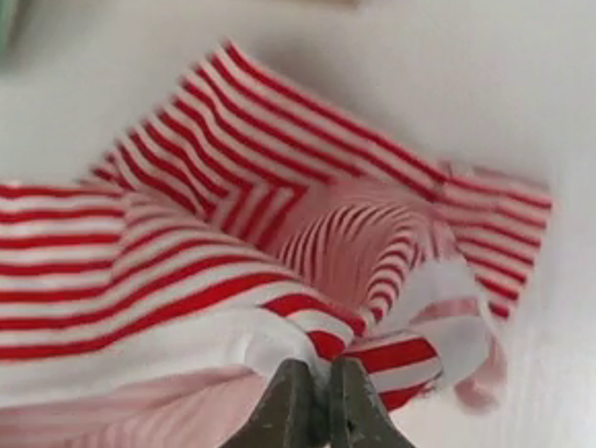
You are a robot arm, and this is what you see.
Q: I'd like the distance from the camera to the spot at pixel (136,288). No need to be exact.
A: Its depth is about 9 inches.
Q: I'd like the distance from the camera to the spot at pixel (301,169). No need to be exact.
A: Its depth is about 15 inches.
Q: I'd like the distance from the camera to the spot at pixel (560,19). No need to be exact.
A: Its depth is about 15 inches.
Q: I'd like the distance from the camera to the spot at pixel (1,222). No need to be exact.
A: Its depth is about 10 inches.
